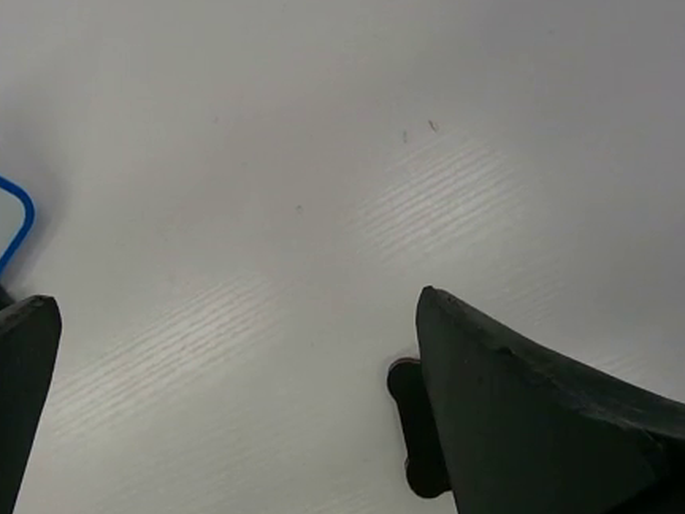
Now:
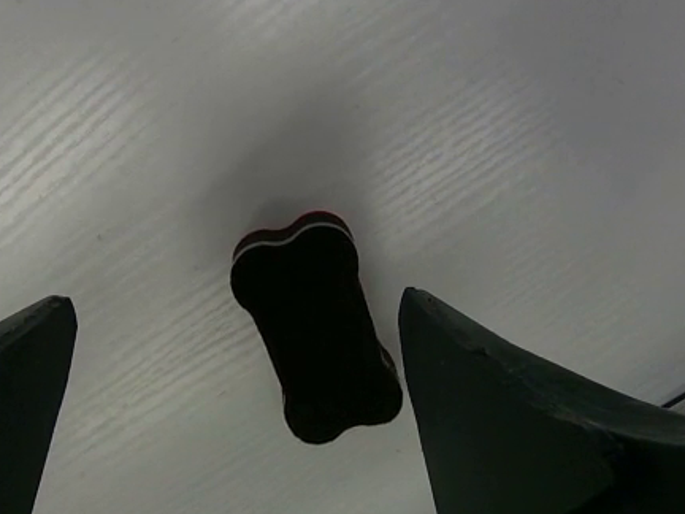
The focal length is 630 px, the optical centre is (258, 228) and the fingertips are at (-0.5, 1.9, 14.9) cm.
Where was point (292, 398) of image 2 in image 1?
[412, 454]
